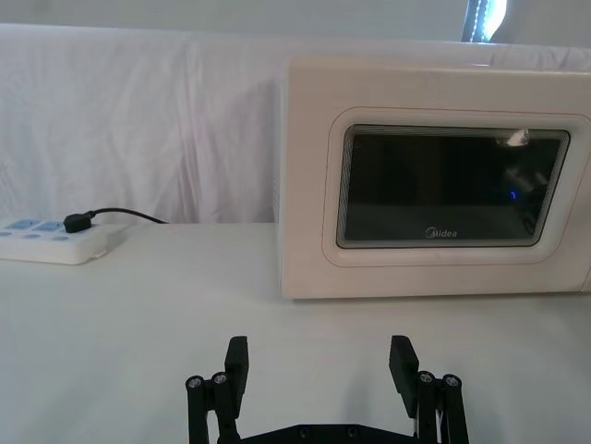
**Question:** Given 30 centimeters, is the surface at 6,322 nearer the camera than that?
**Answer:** no

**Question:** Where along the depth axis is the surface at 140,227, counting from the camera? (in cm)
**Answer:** 60 centimeters

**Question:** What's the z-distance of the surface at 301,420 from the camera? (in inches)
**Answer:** 10 inches

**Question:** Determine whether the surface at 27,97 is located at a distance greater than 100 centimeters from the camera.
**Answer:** no

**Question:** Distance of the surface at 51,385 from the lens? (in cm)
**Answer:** 29 centimeters

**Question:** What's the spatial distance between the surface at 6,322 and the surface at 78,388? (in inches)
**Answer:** 5 inches

